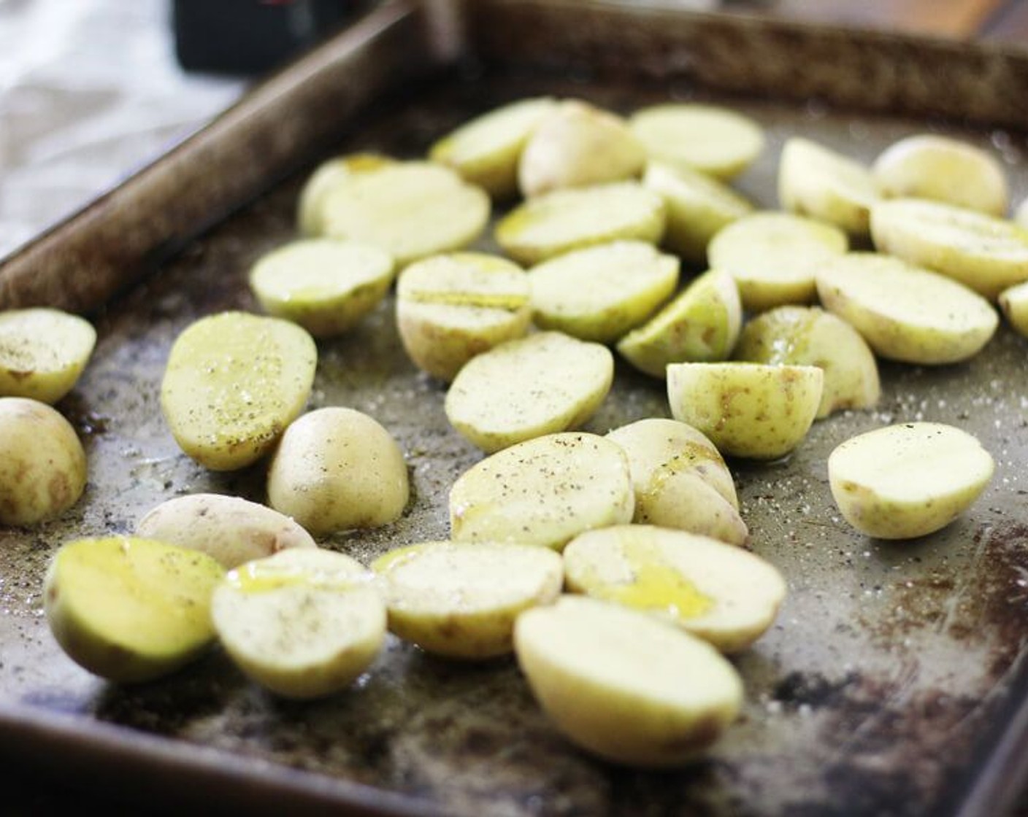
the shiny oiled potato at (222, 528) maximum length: 50 millimetres
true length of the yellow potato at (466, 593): 48 millimetres
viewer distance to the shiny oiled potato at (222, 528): 630 millimetres
